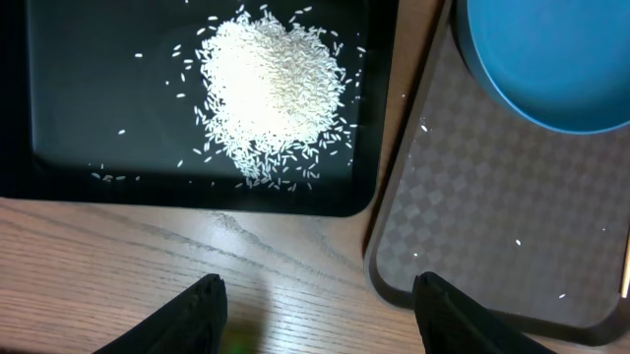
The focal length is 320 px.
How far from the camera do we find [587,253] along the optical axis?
317mm

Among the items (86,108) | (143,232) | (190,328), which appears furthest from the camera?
(143,232)

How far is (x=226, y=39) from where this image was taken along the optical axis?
244 millimetres

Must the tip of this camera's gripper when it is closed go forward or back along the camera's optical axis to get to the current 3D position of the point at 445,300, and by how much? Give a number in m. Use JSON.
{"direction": "back", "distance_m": 0.020}

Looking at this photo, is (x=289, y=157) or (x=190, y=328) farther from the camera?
(x=289, y=157)

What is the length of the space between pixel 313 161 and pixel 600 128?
0.740 feet

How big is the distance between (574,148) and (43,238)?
1.537 ft

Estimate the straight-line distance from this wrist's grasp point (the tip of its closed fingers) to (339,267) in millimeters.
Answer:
203

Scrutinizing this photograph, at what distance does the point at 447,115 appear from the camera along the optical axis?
275 millimetres

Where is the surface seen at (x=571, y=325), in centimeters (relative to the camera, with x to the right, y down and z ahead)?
(26.4, 15.4, 32.9)

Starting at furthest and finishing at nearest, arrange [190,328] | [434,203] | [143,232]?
[434,203] → [143,232] → [190,328]

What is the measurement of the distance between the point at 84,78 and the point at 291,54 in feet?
0.52

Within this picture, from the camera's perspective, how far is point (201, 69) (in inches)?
9.65

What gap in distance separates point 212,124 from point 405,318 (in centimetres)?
25.2

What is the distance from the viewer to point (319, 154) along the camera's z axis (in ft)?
0.88

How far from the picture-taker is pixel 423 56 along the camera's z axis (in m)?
0.27

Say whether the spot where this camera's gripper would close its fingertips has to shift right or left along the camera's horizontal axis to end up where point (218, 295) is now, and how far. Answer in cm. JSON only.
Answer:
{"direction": "left", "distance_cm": 2.7}

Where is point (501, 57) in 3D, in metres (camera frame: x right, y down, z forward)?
(0.158, -0.103, 0.271)

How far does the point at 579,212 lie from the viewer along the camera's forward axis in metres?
0.31

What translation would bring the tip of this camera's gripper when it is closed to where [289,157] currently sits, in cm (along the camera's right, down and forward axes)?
(-2.1, -5.0, 17.0)

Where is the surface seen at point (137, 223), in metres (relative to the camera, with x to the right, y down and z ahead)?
(-0.148, 0.038, 0.262)

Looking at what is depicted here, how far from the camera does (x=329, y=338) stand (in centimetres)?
30.3

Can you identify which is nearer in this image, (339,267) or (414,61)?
(414,61)

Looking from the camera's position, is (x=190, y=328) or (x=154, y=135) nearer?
(x=190, y=328)

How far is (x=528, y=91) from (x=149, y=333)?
12.78 inches

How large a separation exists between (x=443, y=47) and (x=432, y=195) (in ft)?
0.41

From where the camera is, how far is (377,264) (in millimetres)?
291
